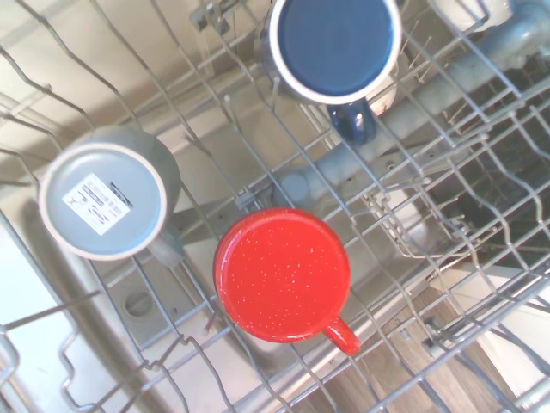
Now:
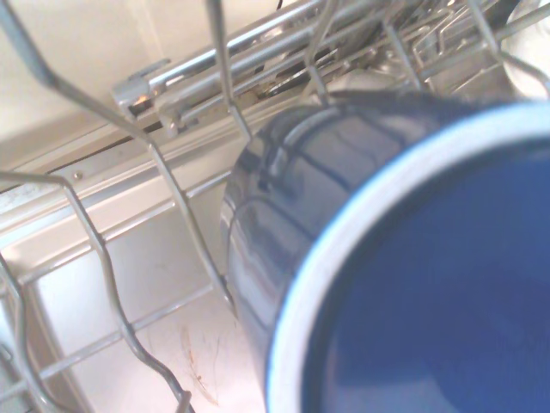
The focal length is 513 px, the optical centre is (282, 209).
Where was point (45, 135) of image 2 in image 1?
[133, 93]
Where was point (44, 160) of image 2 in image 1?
[134, 109]
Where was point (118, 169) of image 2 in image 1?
[183, 105]
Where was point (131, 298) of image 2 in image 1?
[202, 189]
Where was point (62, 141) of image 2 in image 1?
[143, 98]
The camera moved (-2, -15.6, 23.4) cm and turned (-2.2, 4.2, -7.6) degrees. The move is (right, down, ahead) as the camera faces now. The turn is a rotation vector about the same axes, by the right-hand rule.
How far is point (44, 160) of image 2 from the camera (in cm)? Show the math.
In image 1: (134, 109)
Lens distortion: small
Corrected for the turn = (134, 109) rotated by (2.2, -4.2, 7.6) degrees = (107, 64)
Shift in y = 64 - 160 = -96 px
Pixels from centre = 64 - 209 = -145 px
Depth = (focal length * move down - pixels from centre * move ahead) / shift = (513 * (-15.6) - (-145) * 23.4) / (-96) = (-8002.8 - (-3393)) / (-96) = -4609.8 / (-96) = 48.0 cm
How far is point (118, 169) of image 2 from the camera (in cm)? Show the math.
In image 1: (183, 105)
Lens distortion: small
Corrected for the turn = (183, 105) rotated by (2.2, -4.2, 7.6) degrees = (159, 67)
Shift in y = 67 - 169 = -102 px
Pixels from centre = 67 - 209 = -142 px
Depth = (focal length * move down - pixels from centre * move ahead) / shift = (513 * (-15.6) - (-142) * 23.4) / (-102) = (-8002.8 - (-3322.8)) / (-102) = -4680 / (-102) = 45.9 cm
